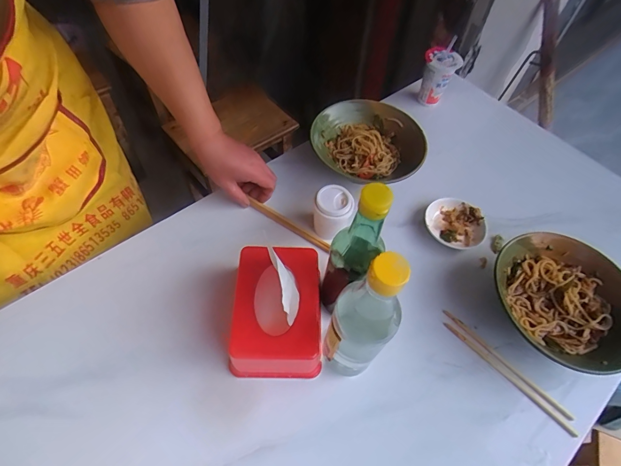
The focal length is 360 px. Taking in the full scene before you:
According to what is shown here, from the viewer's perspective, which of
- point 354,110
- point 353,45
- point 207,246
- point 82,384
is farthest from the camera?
point 353,45

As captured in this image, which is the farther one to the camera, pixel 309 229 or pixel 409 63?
pixel 409 63

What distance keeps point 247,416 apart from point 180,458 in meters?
0.08

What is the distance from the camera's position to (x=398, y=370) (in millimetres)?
476

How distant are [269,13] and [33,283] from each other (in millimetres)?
947

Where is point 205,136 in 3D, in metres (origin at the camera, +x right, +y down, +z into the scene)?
(-0.149, -0.136, 0.515)

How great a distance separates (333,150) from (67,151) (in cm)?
41.7

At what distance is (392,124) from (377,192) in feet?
1.31

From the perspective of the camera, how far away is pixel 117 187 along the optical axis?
0.64 metres

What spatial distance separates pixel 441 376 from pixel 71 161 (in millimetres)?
612

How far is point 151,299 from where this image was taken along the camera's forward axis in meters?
0.53

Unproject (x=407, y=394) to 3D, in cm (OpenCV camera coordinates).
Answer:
(12.6, 20.9, 46.8)

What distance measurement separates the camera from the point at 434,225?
605mm

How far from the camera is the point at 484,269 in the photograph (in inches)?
22.08

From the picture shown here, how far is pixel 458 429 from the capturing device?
17.84 inches

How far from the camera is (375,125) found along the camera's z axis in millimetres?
674

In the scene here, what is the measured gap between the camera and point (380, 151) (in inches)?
25.24

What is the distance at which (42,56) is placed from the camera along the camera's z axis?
0.46 m

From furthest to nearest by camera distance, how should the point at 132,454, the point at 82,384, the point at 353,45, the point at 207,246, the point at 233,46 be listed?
1. the point at 353,45
2. the point at 233,46
3. the point at 207,246
4. the point at 82,384
5. the point at 132,454

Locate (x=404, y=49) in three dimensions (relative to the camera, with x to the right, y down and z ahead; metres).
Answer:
(0.258, -0.505, 1.000)

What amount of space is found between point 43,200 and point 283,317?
40.3cm

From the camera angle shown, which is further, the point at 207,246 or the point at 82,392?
the point at 207,246

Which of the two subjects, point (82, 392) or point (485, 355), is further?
point (485, 355)
